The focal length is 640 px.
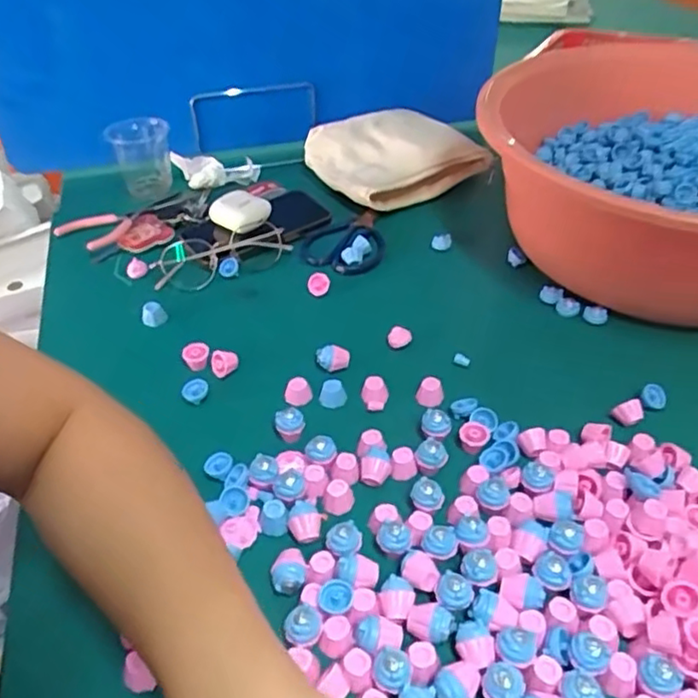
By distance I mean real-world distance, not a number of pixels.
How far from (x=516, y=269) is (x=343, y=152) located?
0.763 ft

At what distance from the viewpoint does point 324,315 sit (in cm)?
56.1

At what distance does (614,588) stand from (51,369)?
32.0 cm

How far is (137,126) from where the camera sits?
27.84 inches

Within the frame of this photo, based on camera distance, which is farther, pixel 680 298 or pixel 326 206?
pixel 326 206

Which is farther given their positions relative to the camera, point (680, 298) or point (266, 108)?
point (266, 108)

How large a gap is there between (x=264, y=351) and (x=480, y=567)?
0.251 meters

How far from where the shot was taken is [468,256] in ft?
2.047

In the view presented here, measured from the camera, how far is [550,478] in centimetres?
40.7

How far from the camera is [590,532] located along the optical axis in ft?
1.265

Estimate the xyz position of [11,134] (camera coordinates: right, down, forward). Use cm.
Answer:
(-38.0, -24.2, 72.5)

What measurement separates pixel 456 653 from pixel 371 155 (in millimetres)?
502

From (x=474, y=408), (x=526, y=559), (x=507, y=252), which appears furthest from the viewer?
(x=507, y=252)

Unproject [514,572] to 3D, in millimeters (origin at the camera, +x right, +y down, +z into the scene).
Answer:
(94, 128, 366)

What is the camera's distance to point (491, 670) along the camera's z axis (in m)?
0.323

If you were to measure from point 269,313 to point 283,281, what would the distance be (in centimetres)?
3.8

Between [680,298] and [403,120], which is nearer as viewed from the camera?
[680,298]

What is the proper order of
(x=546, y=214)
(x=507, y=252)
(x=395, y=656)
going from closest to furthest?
(x=395, y=656) → (x=546, y=214) → (x=507, y=252)

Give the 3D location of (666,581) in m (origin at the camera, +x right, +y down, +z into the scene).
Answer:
(0.172, 0.126, 0.349)

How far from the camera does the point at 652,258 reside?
465 mm

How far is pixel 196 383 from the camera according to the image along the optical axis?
1.579 feet

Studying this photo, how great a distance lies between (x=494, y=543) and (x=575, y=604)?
0.176ft

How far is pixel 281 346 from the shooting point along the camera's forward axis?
532 mm
